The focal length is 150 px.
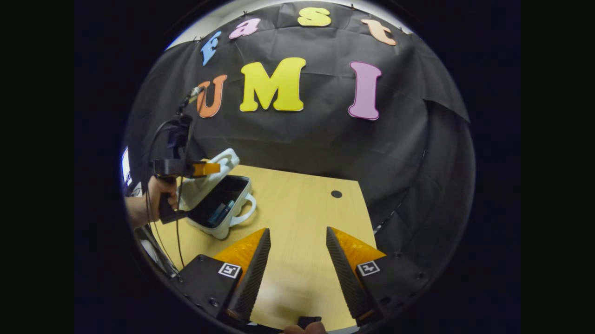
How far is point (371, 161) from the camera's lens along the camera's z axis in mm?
753

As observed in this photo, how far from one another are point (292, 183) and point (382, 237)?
2.972 feet

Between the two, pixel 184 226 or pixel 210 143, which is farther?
pixel 210 143

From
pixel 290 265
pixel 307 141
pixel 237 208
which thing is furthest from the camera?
pixel 307 141

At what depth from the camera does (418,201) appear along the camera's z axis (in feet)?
2.398

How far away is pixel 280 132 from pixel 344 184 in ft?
1.513

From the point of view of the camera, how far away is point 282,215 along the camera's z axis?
1.874ft

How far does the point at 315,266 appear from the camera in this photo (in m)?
0.376

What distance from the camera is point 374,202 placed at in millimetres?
900

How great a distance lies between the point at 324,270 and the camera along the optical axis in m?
0.363

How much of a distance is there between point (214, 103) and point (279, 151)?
1.836 feet

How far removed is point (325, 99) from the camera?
625 mm

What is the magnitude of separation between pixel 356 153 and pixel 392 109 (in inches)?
13.65

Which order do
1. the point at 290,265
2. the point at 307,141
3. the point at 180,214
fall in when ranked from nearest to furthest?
1. the point at 180,214
2. the point at 290,265
3. the point at 307,141

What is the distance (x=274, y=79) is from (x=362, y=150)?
62.0 cm

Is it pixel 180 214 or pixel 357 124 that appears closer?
pixel 180 214

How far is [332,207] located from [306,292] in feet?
1.343

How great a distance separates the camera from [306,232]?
1.649ft

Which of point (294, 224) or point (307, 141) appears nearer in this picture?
point (294, 224)

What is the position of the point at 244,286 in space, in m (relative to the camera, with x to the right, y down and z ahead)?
(-0.028, 0.068, 0.063)

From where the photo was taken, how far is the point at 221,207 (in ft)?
1.684

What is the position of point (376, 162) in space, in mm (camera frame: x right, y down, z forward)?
(451, -121, 750)

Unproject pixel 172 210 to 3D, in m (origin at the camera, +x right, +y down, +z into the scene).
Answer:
(-0.236, 0.064, 0.218)
